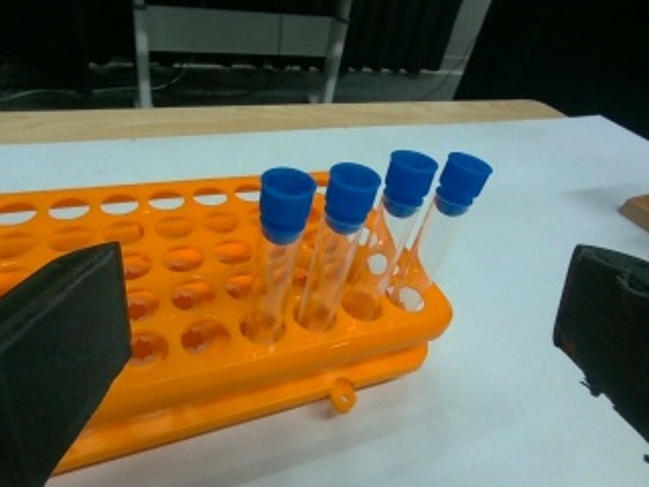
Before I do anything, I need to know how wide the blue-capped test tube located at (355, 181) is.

1.4cm

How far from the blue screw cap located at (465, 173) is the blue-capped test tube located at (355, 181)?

4.3cm

